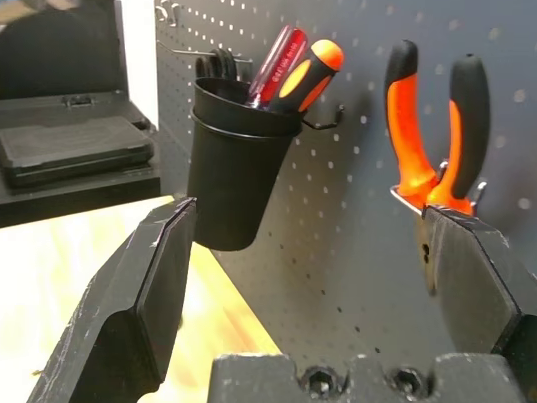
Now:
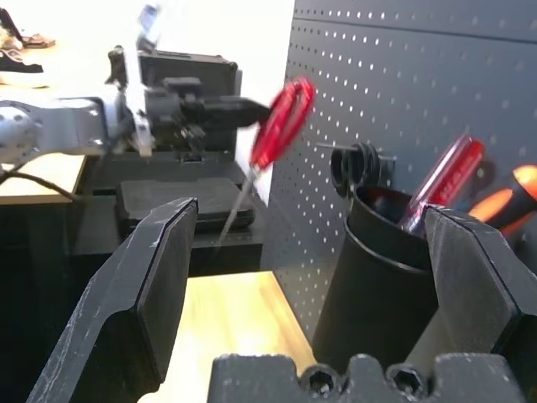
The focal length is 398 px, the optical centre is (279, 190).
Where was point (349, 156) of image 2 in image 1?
[209, 62]
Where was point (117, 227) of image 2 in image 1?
[2, 178]
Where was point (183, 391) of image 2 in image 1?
hidden
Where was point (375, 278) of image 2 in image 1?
[218, 149]
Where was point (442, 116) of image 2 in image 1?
[279, 14]
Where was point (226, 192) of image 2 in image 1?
[121, 130]
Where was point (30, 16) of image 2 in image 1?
out of view
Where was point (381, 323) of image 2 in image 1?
[230, 187]
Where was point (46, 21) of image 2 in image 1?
out of view
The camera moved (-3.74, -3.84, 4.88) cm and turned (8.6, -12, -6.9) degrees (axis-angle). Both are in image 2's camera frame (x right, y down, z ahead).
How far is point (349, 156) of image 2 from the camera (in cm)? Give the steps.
Same point in image 1: (209, 62)
Lens distortion: small
Without the rotation = (209, 62) rotated by (-8.6, 12, 6.9) degrees = (306, 124)
Parallax in x = 306 − 349 = -43 px
Pixels from centre = 306 − 279 = 27 px
Depth = (focal length × move right − pixels from centre × move ahead) ÷ parallax = (398 × (-3.74) − 27 × 4.88) ÷ (-43) = (-1488.52 − 131.76) ÷ (-43) = -1620.28 ÷ (-43) = 37.7 cm
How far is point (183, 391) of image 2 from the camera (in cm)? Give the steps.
Same point in image 1: hidden, so can't triangulate
Depth by eye ≈ 46.0 cm
